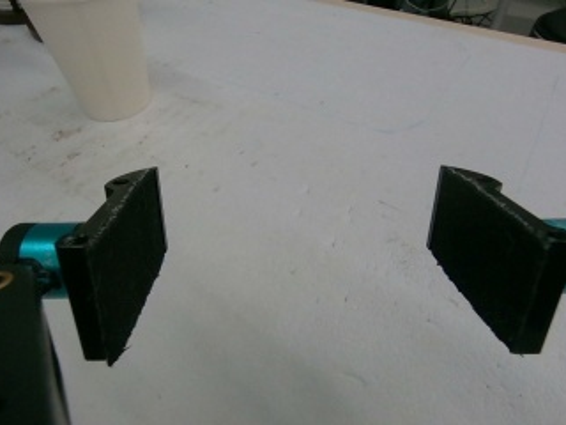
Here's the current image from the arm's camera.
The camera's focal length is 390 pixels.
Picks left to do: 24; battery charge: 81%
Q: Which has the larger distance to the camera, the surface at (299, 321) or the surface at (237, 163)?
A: The surface at (237, 163)
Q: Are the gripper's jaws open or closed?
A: The gripper's jaws are open.
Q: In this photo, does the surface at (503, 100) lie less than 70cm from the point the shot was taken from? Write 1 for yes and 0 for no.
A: 1
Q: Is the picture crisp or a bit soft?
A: The picture is a bit soft and grainy.
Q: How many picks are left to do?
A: There are 24 picks left to do.
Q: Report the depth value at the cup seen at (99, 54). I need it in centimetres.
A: Around 25.0cm
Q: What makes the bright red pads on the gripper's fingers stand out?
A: The pads are black, not red.
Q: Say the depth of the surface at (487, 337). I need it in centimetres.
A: Around 17.1cm
